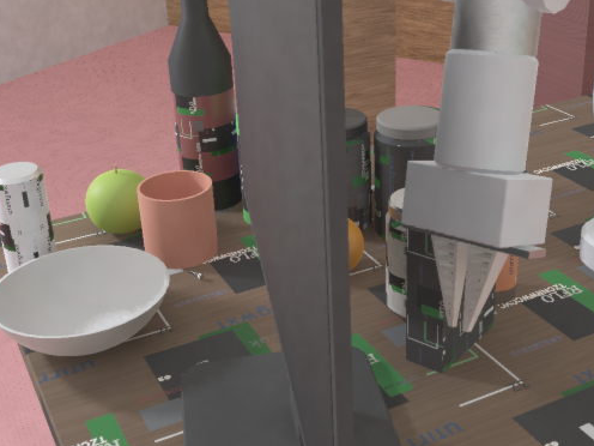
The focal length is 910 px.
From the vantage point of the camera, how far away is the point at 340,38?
341mm

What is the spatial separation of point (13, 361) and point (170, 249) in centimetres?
140.3

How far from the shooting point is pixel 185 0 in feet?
3.447

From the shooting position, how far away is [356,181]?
1031mm

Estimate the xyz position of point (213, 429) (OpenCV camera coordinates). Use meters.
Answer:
(-0.068, 0.168, 0.753)

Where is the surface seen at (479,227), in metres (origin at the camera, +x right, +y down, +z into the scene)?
(0.121, 0.003, 0.603)

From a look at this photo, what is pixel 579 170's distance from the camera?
1.200 metres

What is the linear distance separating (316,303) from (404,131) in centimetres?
55.9

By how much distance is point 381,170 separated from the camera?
1008mm

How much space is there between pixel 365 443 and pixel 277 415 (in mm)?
81

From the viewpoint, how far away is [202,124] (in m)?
1.091

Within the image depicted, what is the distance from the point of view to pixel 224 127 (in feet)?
3.622

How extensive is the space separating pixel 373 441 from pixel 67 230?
0.538 meters

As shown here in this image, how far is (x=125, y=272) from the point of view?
0.958 m

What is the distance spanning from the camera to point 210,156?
111.1 centimetres

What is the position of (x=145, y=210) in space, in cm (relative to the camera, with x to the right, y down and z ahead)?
(-16.5, -1.4, 99.8)

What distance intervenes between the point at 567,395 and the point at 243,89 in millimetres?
380
